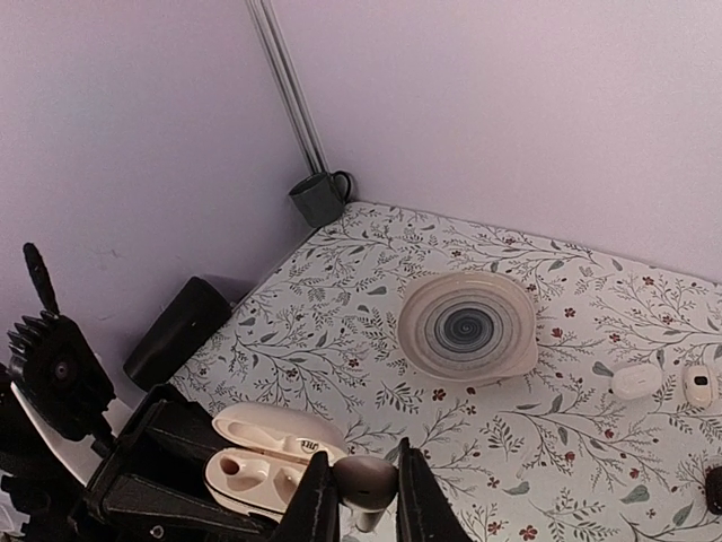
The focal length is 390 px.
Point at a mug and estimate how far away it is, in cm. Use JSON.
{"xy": [319, 197], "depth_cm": 76.0}
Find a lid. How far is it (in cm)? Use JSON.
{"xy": [269, 429], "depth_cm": 12.9}
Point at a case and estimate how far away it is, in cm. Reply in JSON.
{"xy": [254, 477], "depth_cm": 12.4}
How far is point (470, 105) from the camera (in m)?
0.520
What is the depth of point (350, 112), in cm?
67.0
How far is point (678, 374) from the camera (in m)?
0.348
